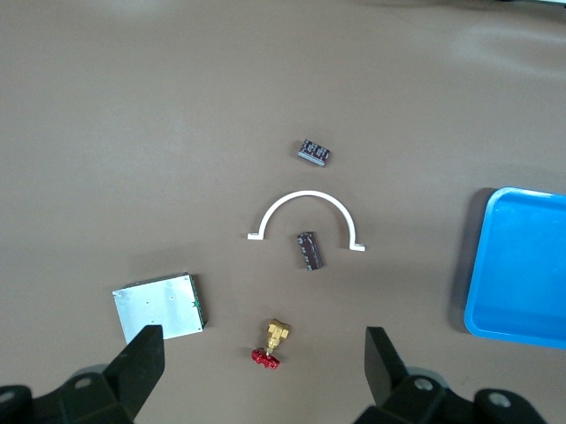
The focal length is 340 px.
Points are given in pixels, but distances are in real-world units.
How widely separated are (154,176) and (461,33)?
0.58 m

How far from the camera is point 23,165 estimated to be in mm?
573

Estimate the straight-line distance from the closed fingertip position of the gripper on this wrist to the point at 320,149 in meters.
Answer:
0.44

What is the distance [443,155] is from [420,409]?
57.5 centimetres

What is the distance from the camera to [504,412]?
0.09 meters

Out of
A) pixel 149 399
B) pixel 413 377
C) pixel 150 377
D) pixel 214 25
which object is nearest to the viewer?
pixel 413 377

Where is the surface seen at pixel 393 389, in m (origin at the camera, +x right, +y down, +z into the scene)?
(0.035, 0.057, 0.111)

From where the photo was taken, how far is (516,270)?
0.61m

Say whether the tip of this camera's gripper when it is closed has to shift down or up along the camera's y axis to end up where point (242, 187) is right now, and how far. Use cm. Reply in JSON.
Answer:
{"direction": "up", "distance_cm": 11.0}

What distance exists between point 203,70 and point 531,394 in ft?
2.72

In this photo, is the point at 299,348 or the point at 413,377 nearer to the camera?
the point at 413,377

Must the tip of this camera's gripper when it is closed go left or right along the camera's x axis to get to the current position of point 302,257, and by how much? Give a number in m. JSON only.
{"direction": "right", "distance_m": 0.040}

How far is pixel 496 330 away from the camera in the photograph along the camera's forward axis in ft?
1.94

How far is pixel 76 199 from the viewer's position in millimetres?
580

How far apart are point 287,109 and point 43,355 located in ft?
1.99

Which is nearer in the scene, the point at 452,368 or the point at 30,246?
the point at 30,246

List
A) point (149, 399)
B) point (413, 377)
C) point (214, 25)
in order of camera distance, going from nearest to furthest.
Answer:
1. point (413, 377)
2. point (214, 25)
3. point (149, 399)

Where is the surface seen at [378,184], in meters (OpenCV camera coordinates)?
(0.161, -0.055, 0.593)

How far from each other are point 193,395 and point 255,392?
4.39 inches

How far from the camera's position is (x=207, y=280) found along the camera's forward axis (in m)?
0.60

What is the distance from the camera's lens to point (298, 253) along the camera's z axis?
59.9 centimetres

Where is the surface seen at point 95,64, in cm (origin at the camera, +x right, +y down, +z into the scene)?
(-31.5, -25.1, 56.4)

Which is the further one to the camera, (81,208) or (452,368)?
(452,368)

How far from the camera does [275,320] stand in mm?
606

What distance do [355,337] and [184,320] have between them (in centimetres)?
30.0

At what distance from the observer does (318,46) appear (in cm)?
57.2

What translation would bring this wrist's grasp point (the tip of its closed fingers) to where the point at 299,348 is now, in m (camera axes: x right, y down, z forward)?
(0.035, 0.176, 0.448)
